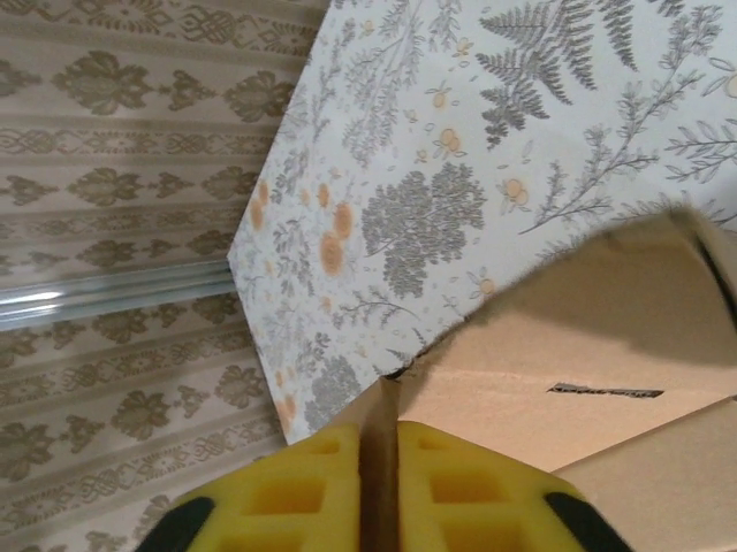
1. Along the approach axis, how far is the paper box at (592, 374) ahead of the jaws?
Approx. 72 mm.
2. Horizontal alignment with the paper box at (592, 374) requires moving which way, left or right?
That's right.
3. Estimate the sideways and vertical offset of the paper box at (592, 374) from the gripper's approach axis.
Move 85 mm to the right and 37 mm down.
